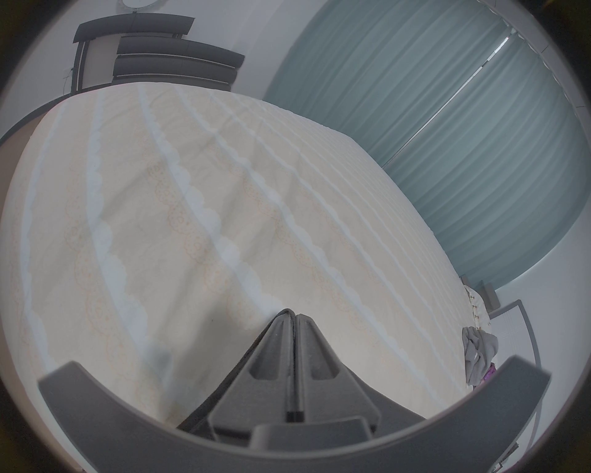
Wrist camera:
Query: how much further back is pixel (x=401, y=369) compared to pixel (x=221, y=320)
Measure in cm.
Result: 4.8
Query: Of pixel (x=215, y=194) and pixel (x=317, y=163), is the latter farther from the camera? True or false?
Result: True.
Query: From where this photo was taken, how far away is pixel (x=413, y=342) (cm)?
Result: 17.2
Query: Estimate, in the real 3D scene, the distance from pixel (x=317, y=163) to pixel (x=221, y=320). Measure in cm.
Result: 30.7
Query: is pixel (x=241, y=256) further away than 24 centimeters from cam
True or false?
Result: False.
